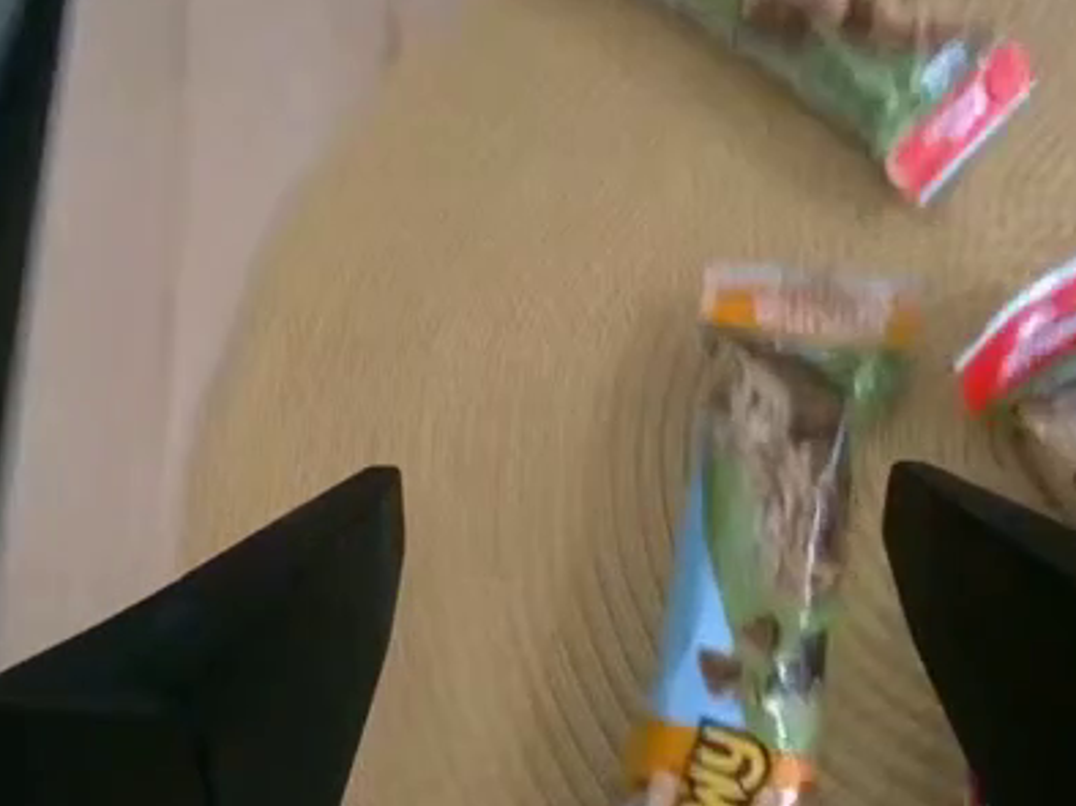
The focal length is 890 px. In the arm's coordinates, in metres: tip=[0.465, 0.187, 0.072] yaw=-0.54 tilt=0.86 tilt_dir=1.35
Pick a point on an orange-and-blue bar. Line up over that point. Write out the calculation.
Orange-and-blue bar: pixel (771, 534)
Spot straight below the gripper: (732, 584)
Error right in the image ≈ 0.007 m
Error up in the image ≈ 0.009 m
Image right, in the arm's axes = (cos(yaw), sin(yaw)) = (cos(-0.54), sin(-0.54)) = (0.858, -0.514)
Image up, in the arm's axes = (-sin(yaw), cos(yaw)) = (0.514, 0.858)
Move = error right × image right + error up × image up = 0.007 × (0.858, -0.514) + 0.009 × (0.514, 0.858) = (0.011, 0.004) m
Target = tip + move = (0.465, 0.187) + (0.011, 0.004) = (0.476, 0.191) m
Distance to move = √(0.011² + 0.004²) = 0.012 m
Already lined up (within 0.02 m)? 0.012 < 0.02, so yes
